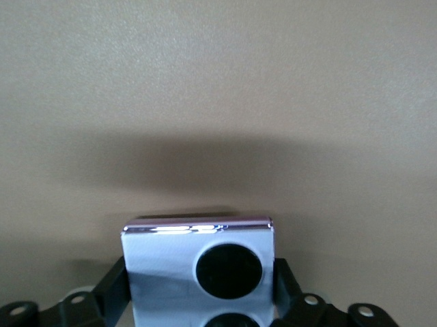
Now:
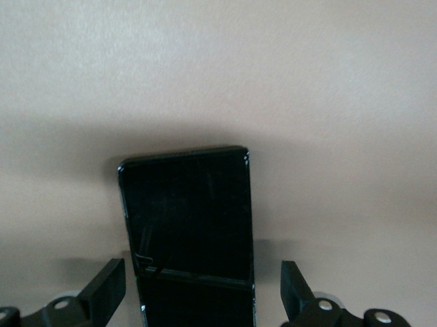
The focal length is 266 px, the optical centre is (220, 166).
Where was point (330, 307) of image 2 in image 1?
on the gripper
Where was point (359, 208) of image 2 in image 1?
[416, 193]
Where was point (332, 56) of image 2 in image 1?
[369, 16]
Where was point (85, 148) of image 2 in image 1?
[106, 139]
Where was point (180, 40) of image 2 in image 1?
[194, 18]
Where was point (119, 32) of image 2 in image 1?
[131, 17]
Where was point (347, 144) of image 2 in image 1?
[395, 118]
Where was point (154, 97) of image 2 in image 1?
[172, 82]
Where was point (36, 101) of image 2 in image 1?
[58, 95]
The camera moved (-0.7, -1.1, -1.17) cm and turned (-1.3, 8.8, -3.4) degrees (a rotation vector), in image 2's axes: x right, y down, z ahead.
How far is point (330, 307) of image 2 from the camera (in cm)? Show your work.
Same point in image 1: it moves with the camera, so can't triangulate
Depth ~ 10.1 cm
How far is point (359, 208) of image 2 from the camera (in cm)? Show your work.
Same point in image 1: (416, 193)
Lens distortion: small
Without the rotation = (416, 193) rotated by (1.3, -8.8, 3.4) degrees = (357, 194)
Parallax in y = 194 - 208 = -14 px
Pixels from centre = 194 - 166 = 28 px
Depth = (focal length * move down - pixels from centre * move ahead) / parallax = (266 * (-1.1) - 28 * (-1.17)) / (-14) = (-292.6 - (-32.76)) / (-14) = -259.84 / (-14) = 18.6 cm
